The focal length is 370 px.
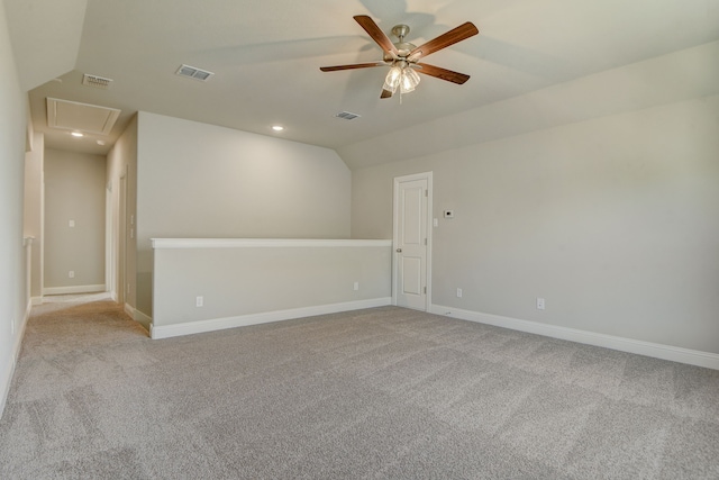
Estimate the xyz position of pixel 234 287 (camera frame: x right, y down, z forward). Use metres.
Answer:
(-1.54, 0.58, 4.54)

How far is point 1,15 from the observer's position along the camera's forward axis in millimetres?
2057

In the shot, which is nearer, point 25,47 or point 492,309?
point 25,47

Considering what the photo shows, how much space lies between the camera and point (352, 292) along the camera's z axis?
5.70 metres

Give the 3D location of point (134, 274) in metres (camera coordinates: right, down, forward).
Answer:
(-2.94, 0.46, 4.82)

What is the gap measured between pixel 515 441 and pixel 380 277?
161 inches

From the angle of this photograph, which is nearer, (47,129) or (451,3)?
(451,3)

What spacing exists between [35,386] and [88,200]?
574cm

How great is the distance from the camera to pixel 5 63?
2277 mm

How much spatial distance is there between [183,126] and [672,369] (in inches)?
234

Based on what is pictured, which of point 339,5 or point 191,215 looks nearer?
point 339,5

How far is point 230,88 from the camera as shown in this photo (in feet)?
12.6

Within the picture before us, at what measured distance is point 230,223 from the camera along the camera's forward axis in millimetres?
5367

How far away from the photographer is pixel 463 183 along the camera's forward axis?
512 cm

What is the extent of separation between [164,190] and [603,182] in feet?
16.8

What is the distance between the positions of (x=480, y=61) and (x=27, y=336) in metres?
5.38

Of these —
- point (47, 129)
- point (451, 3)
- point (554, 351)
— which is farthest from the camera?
point (47, 129)

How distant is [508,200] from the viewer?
4.63 m

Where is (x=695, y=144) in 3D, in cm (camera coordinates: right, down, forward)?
(300, -85, 329)

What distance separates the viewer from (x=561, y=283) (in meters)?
4.15

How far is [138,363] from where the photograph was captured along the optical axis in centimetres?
321

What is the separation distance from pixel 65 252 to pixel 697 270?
30.8ft

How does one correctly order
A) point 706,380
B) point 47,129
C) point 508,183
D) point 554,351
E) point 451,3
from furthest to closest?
point 47,129 > point 508,183 > point 554,351 > point 706,380 > point 451,3
